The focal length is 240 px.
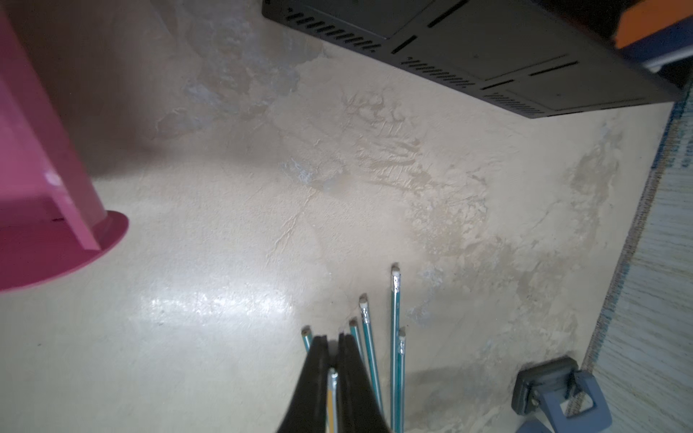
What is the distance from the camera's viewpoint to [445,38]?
141 mm

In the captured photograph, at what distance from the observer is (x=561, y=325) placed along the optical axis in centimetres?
31.6

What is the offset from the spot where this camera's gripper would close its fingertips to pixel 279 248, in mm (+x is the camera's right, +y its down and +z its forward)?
(-42, -25, 81)

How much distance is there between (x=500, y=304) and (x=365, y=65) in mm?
269

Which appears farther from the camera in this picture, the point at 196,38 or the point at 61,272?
the point at 196,38

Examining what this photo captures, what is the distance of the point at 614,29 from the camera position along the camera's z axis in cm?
12.5

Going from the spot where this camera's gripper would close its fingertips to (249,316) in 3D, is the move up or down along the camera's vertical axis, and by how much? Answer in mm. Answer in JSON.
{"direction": "down", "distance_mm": 23}

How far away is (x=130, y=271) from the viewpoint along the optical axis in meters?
0.15

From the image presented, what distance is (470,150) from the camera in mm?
214

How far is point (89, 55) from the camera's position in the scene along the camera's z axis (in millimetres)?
123

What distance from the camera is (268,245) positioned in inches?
6.83

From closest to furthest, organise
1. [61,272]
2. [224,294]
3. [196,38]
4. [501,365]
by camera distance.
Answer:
[61,272], [196,38], [224,294], [501,365]

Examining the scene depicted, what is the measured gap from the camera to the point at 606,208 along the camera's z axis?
0.30 metres

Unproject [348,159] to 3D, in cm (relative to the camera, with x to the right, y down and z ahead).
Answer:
(0.8, -3.6, 18.0)

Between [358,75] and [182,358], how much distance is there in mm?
224

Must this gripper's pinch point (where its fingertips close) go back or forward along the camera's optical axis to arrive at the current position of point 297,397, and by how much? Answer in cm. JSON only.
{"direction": "back", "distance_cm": 3.1}

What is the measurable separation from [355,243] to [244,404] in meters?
0.15

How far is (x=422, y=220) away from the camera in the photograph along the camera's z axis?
21.1 cm

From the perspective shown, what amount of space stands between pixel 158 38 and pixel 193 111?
0.04 meters

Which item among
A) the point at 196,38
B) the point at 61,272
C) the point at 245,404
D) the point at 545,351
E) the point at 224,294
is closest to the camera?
the point at 61,272

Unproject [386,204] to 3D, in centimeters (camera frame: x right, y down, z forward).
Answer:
(4.0, -0.5, 19.7)

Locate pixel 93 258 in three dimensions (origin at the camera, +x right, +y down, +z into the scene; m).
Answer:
(-0.096, 0.017, 0.096)

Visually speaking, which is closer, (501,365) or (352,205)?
(352,205)

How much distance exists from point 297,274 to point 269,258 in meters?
0.03

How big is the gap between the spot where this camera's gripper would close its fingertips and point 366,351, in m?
0.14

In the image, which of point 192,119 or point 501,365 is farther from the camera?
point 501,365

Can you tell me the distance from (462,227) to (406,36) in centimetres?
15.9
